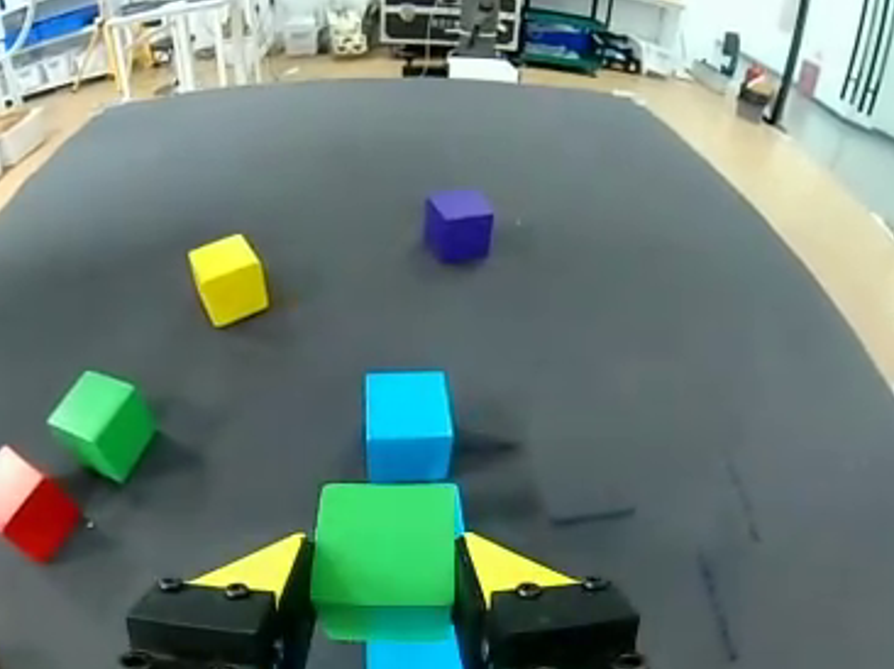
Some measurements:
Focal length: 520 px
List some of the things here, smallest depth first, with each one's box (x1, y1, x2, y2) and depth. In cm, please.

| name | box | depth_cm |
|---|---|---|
| blue cube | [364, 371, 454, 483] | 17.6 |
| yellow cube | [188, 234, 269, 327] | 23.6 |
| purple cube | [425, 190, 493, 264] | 27.3 |

